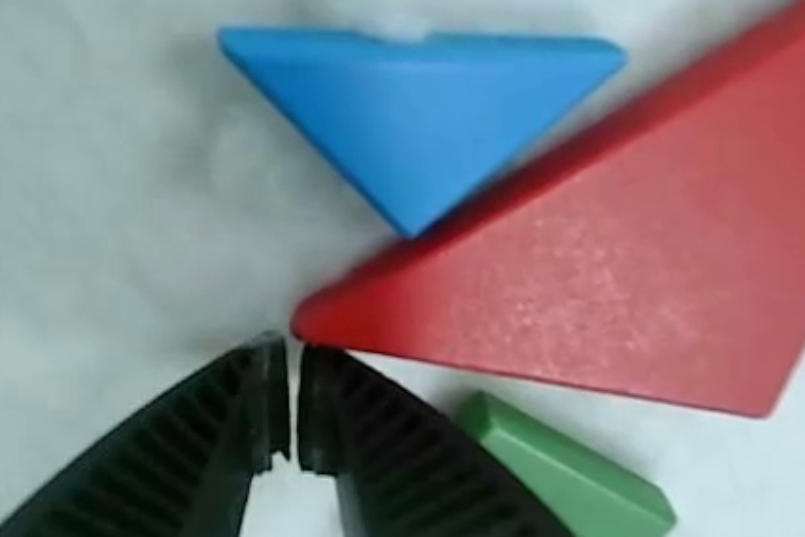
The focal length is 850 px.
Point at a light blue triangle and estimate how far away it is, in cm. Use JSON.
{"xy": [418, 110], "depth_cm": 10.1}
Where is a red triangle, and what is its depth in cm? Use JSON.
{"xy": [639, 259], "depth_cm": 11.1}
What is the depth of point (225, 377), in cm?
11.4
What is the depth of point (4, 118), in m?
0.11
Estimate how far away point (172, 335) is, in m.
0.12
